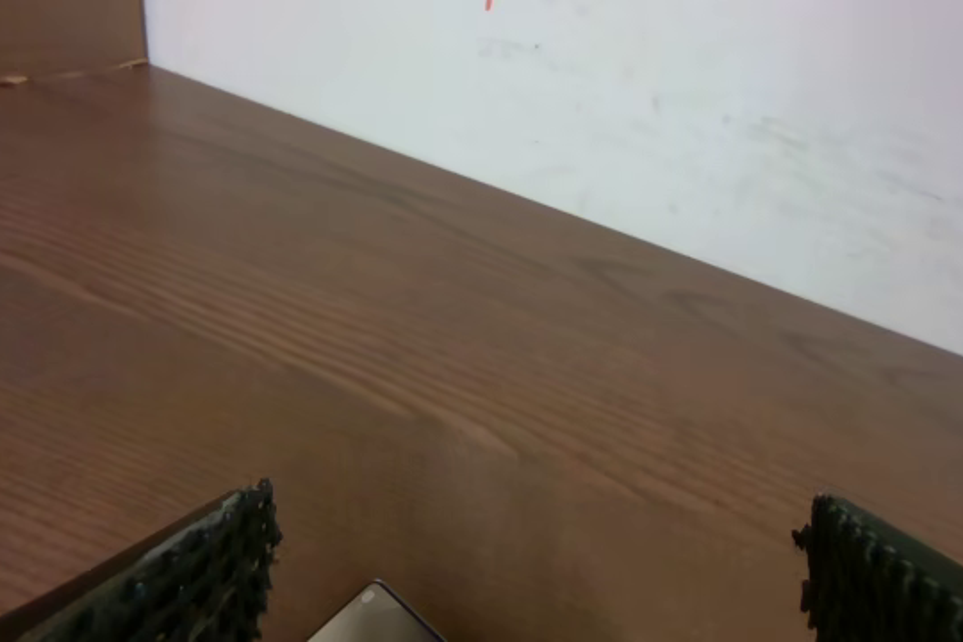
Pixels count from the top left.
The separation between the fingertips and the phone measures 166 millimetres.
